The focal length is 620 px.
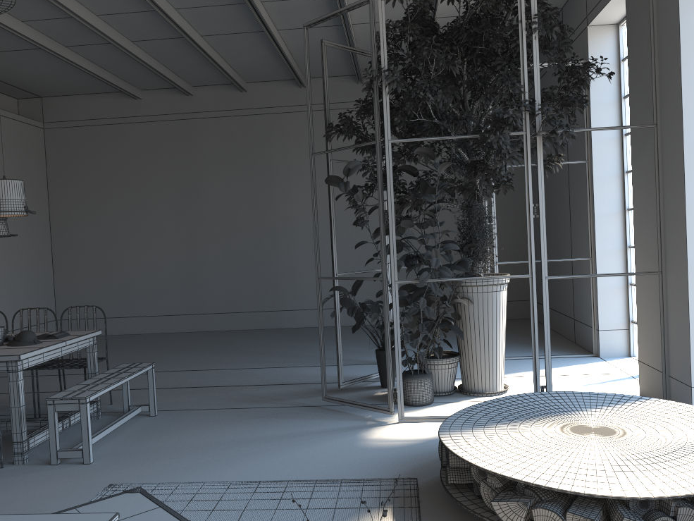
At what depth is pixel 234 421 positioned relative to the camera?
5315 mm

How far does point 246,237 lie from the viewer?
1101cm

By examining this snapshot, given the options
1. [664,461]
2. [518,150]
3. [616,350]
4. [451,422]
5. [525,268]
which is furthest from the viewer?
[525,268]

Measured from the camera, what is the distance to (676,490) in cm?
264

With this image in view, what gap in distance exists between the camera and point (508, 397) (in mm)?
4203

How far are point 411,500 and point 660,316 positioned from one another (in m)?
2.61

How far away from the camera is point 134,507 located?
2859 mm

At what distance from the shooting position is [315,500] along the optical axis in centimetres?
358

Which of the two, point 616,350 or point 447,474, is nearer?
point 447,474

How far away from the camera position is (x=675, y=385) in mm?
4727

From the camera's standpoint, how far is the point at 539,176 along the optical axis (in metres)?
4.86

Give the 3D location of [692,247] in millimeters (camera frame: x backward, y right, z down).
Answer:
(-4428, 2452, -90)

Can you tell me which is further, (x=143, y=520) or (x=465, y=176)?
(x=465, y=176)

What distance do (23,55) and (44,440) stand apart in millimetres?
6323

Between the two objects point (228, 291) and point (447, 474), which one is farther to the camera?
point (228, 291)

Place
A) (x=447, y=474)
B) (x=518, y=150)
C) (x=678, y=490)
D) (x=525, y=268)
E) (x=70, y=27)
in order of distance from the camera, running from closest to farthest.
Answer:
1. (x=678, y=490)
2. (x=447, y=474)
3. (x=518, y=150)
4. (x=70, y=27)
5. (x=525, y=268)

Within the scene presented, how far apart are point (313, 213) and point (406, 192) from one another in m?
0.99

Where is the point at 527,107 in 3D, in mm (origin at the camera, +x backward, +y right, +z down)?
(-4781, 1382, -1171)

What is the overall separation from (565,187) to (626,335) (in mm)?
2179

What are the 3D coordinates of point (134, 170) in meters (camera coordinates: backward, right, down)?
(-11.14, -3.79, -1.61)

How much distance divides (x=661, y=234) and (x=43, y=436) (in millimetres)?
4960

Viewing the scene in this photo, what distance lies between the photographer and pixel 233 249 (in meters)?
11.0

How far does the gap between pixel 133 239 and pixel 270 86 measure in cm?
365
